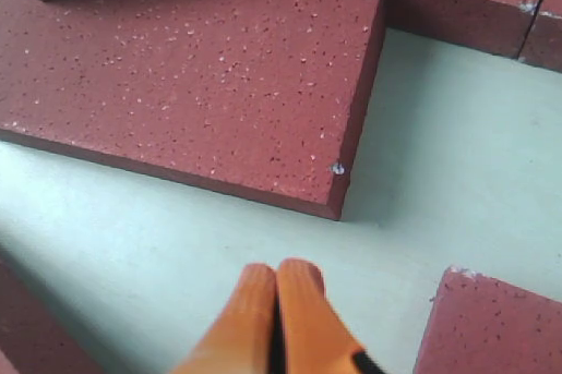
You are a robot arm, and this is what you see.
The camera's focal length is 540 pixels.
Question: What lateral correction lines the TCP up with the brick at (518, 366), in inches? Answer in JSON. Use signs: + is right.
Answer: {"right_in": 3.7}

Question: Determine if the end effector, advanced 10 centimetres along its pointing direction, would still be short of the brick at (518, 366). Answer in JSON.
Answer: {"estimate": false}

